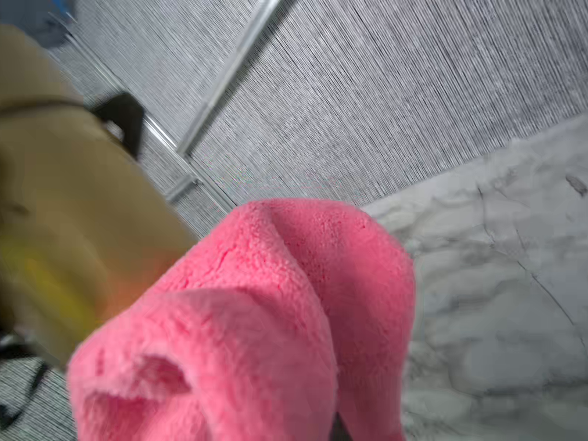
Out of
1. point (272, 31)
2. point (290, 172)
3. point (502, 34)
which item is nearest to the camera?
point (502, 34)

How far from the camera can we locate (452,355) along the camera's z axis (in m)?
0.28

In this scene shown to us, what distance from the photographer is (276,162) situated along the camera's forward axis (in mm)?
743

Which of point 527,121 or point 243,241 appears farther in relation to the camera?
point 527,121

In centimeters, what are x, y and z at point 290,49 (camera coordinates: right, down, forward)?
(-0.9, -34.6, 52.5)

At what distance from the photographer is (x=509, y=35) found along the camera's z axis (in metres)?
0.37

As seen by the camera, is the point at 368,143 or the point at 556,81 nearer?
the point at 556,81

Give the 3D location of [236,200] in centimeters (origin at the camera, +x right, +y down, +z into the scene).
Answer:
(-22.5, -7.4, 95.6)

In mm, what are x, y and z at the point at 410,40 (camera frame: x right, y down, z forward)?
(203, -294, 429)

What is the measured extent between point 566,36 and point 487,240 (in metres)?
0.28

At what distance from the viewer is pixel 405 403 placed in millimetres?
283

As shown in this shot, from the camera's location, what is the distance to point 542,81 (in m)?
0.38

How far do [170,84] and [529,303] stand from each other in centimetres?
90.3

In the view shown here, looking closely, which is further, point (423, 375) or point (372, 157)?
point (372, 157)

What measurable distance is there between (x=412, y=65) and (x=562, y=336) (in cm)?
42.2

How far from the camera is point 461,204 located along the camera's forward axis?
0.43m

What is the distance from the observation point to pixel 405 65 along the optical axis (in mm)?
454

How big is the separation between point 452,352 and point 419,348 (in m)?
0.04

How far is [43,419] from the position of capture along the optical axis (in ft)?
1.80

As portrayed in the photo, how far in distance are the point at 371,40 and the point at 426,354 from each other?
48.3 centimetres

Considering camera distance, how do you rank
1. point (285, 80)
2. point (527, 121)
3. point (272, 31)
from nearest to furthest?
point (527, 121)
point (272, 31)
point (285, 80)

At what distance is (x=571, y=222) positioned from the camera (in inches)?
11.35

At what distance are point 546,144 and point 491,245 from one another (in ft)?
0.61
